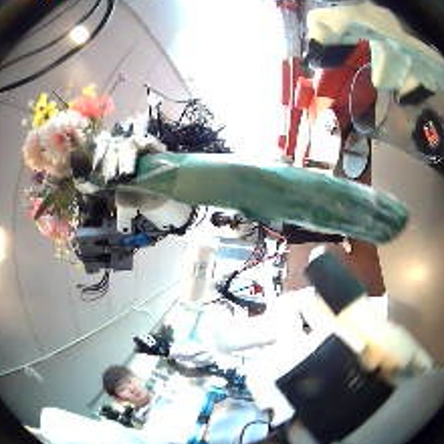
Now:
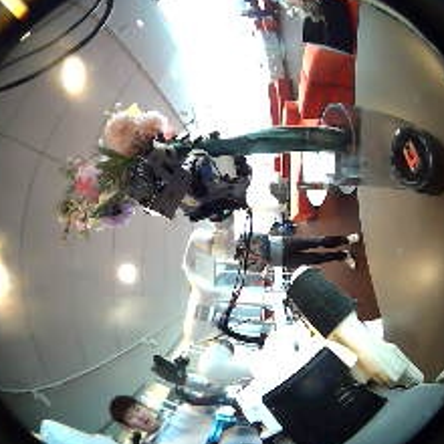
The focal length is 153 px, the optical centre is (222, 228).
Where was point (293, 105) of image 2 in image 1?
[308, 83]
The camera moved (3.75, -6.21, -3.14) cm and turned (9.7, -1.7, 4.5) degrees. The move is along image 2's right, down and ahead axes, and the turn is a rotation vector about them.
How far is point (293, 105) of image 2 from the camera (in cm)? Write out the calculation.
Same point in image 1: (308, 83)
Lens distortion: too large to triangulate
Depth: about 168.7 cm
